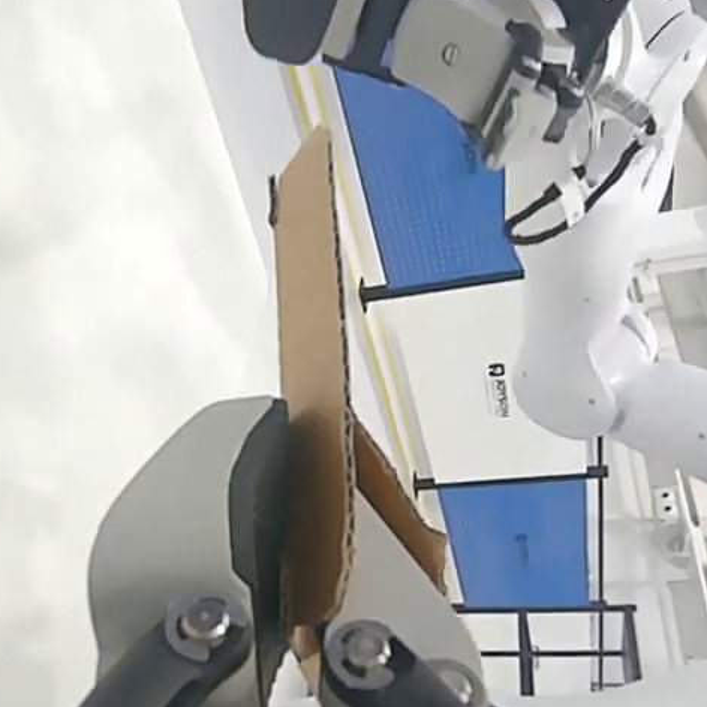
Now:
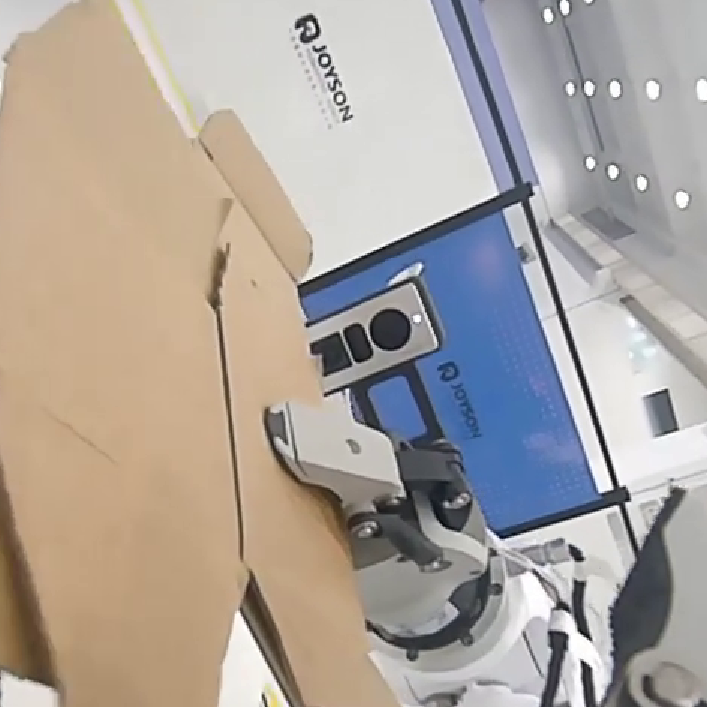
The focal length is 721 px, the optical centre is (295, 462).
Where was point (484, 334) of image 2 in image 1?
hidden
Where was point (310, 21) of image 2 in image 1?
out of view
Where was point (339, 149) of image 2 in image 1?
out of view
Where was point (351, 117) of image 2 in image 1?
out of view
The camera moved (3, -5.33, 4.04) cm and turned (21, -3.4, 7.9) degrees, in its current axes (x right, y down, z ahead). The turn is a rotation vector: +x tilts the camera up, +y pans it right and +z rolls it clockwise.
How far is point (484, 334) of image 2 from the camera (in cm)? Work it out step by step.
Match in image 1: hidden, so can't triangulate
Depth ~ 311.1 cm
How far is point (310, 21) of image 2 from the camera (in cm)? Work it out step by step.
Match in image 1: out of view, so can't triangulate
Depth ~ 268.4 cm
